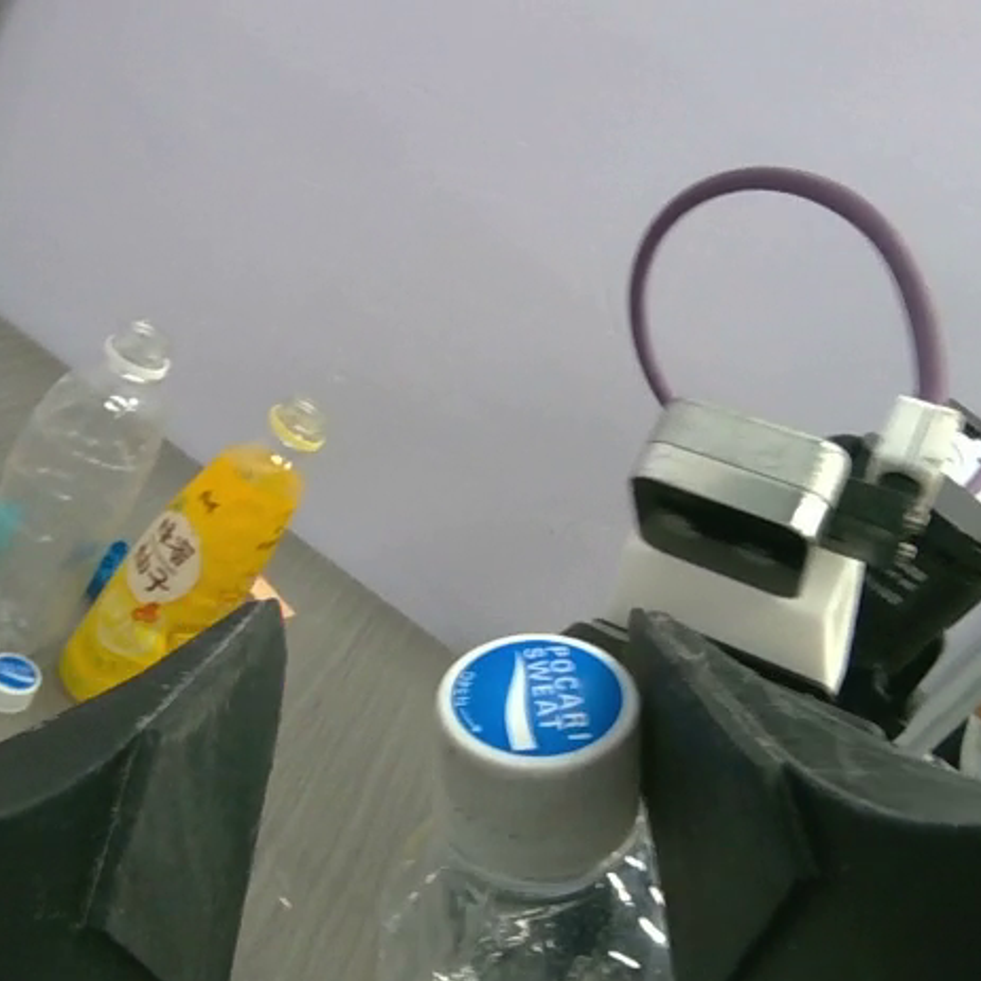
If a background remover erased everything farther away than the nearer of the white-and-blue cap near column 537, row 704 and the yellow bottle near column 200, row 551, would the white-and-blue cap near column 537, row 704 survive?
Yes
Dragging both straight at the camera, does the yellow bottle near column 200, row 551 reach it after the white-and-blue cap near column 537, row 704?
Yes
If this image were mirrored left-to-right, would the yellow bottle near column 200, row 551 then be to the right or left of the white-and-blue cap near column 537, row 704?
Right
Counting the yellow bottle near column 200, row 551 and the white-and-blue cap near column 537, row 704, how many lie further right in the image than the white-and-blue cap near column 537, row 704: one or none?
None
